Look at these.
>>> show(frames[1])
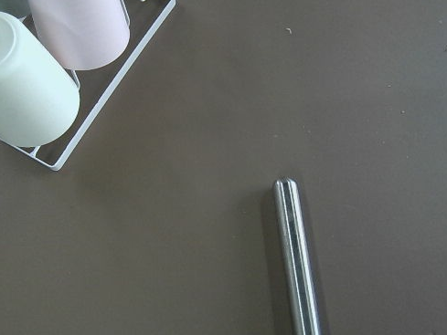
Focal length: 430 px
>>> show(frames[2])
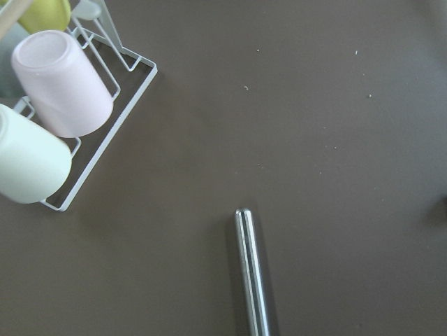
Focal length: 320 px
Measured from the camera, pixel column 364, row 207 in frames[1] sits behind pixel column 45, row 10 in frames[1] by 5.0 inches.
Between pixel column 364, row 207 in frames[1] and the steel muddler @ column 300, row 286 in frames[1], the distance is 4.1 inches.
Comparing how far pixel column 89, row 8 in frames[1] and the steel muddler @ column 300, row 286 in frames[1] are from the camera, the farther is the steel muddler @ column 300, row 286 in frames[1].
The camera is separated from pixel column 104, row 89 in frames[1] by 17.0 inches.
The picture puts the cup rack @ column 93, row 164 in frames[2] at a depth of 16.4 inches.
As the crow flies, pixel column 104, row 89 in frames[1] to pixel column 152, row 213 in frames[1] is 5.5 inches.
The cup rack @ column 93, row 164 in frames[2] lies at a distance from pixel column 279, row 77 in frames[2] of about 11.0 inches.
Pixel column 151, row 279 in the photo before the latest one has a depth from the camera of 15.3 inches.
